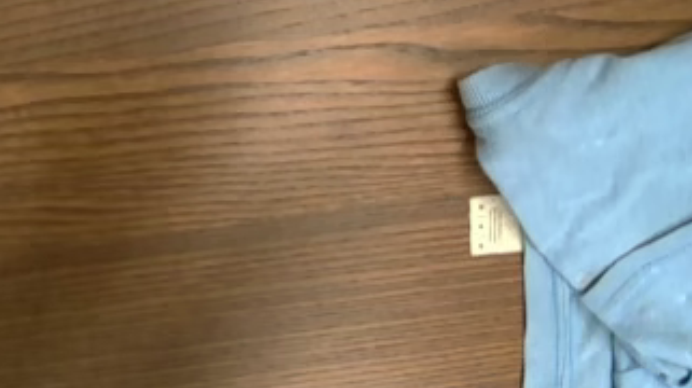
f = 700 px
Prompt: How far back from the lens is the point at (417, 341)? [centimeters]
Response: Close to 31.7 cm.

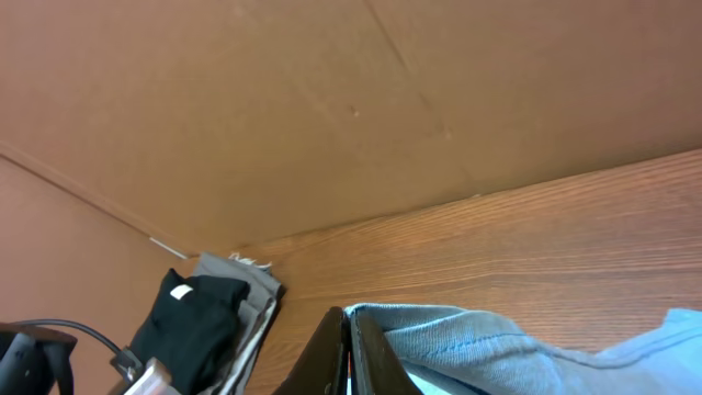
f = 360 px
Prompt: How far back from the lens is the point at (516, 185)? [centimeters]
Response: Close to 59.8 cm.

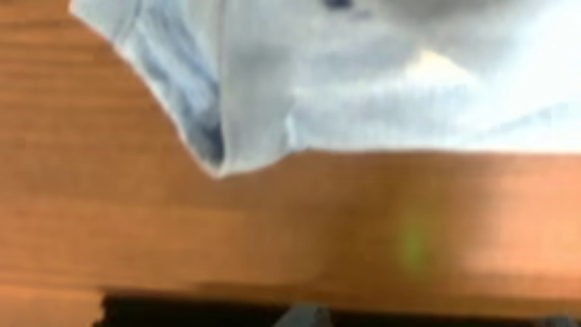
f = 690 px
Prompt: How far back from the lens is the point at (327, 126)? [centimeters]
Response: Close to 22.3 cm.

